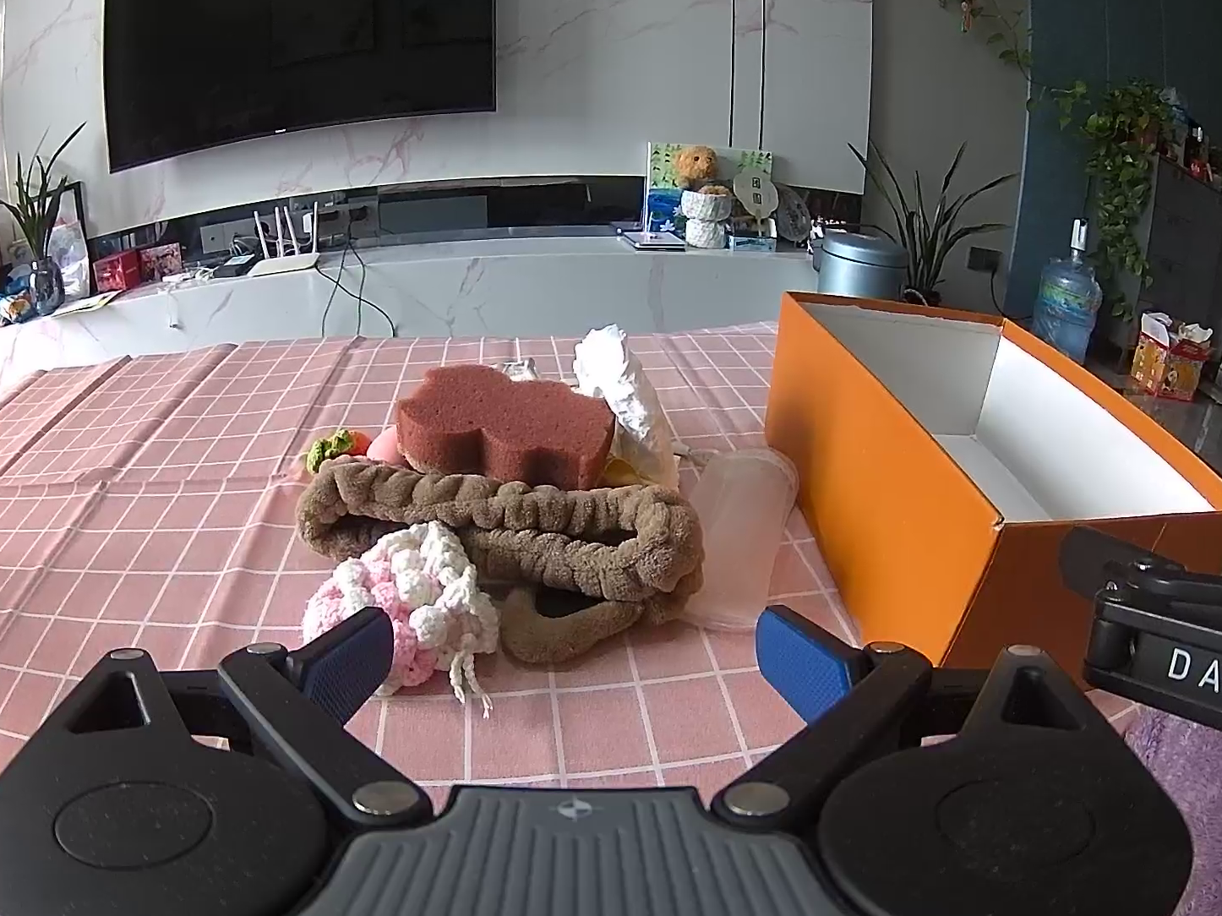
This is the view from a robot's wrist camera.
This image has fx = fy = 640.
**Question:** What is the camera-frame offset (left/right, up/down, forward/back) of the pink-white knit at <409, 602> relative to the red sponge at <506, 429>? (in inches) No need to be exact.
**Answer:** Left by 2 inches, down by 3 inches, back by 2 inches

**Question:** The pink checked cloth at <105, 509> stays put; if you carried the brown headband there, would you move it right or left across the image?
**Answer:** Left

